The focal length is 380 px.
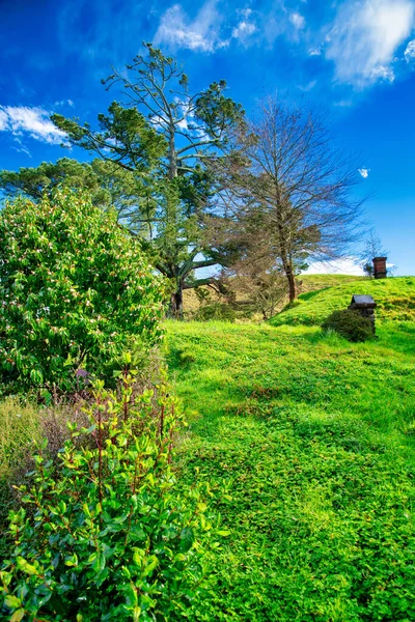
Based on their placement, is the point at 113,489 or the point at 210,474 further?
the point at 210,474

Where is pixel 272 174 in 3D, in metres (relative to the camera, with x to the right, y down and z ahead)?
(2.87, -6.03, 16.92)

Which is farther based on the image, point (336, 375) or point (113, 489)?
point (336, 375)

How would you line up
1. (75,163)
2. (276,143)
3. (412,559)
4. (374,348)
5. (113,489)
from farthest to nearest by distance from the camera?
(75,163), (276,143), (374,348), (412,559), (113,489)

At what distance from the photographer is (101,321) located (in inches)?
239

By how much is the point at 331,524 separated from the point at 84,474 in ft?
7.23

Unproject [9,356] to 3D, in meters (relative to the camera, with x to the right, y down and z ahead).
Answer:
(-2.87, 0.66, 5.55)

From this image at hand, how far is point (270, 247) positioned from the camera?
17078mm

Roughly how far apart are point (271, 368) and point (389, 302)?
28.5 feet

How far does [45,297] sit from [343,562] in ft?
16.0

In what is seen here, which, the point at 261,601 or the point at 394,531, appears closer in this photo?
the point at 261,601

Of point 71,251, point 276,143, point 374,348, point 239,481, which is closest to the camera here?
point 239,481

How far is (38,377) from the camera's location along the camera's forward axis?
5.55 metres

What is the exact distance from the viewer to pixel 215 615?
2.65 m

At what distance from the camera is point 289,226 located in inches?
669

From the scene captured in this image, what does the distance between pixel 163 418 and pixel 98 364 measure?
3.42 m

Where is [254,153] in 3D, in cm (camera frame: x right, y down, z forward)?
(207, -690, 1680)

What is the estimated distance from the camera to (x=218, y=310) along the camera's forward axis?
2005 cm

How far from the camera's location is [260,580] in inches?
114

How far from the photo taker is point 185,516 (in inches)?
87.5

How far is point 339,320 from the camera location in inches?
416

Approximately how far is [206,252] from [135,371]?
21337mm

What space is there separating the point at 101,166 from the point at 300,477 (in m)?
22.7
